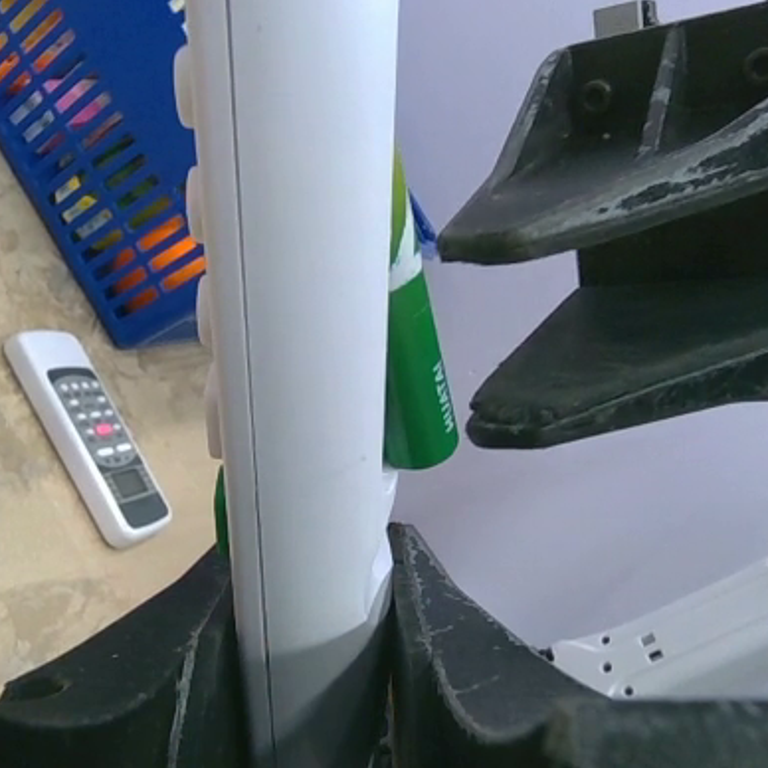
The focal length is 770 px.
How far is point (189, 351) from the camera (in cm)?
63.8
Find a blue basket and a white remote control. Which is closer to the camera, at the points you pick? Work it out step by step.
Blue basket: at (56, 26), depth ~ 49.8 cm
White remote control: at (84, 422), depth ~ 43.1 cm
Compare the depths: 43.1 < 49.8
Closer: white remote control
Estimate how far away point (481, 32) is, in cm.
71.1
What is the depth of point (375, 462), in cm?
9.0
